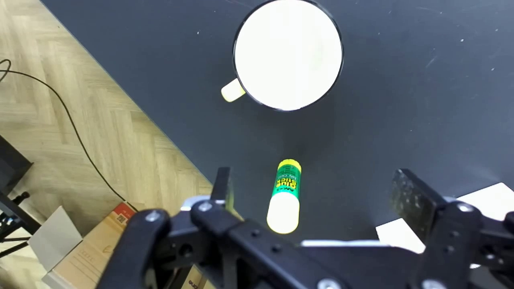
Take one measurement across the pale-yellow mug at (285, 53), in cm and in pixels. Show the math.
Physical size ≈ 9.4 cm
Opposite edges: (233, 45), (342, 63)
Size in pixels = √((342 - 233)² + (63 - 45)²) = 110 px
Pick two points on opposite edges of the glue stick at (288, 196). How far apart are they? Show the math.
Physical size ≈ 2.9 cm
Opposite edges: (271, 195), (299, 197)
Size in pixels = √((299 - 271)² + (197 - 195)²) = 28 px
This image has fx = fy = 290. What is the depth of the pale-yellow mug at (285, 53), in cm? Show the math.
Distance from the camera = focal length × physical size / size in pixels = 290 × 9.4 / 110 = 24.8 cm
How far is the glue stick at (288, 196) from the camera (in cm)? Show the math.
Distance from the camera = focal length × physical size / size in pixels = 290 × 2.9 / 28 = 30.0 cm
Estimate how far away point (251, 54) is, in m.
0.253
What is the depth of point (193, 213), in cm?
11.2
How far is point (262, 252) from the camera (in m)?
0.084
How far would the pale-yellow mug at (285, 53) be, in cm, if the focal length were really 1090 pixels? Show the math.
Distance from the camera = focal length × physical size / size in pixels = 1090 × 9.4 / 110 = 93.1 cm
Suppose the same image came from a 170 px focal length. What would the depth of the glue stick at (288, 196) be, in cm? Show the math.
Distance from the camera = focal length × physical size / size in pixels = 170 × 2.9 / 28 = 17.6 cm
